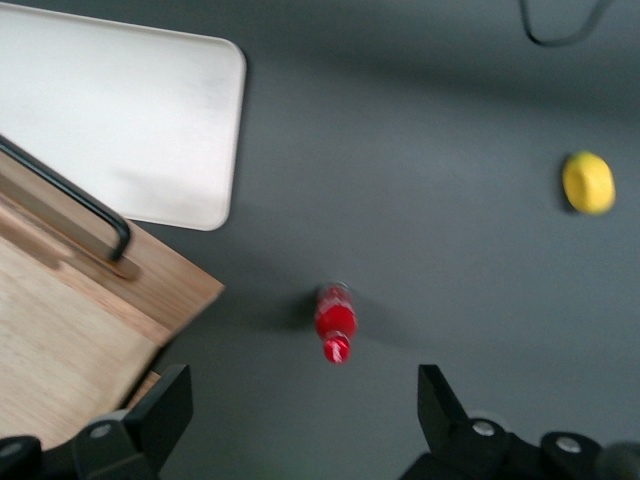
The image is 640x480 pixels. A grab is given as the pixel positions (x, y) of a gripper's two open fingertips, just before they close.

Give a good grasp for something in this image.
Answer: [[309, 323], [366, 347]]

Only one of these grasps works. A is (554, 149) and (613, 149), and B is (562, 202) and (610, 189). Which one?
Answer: B

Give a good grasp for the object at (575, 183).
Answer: [[555, 182], [614, 178]]

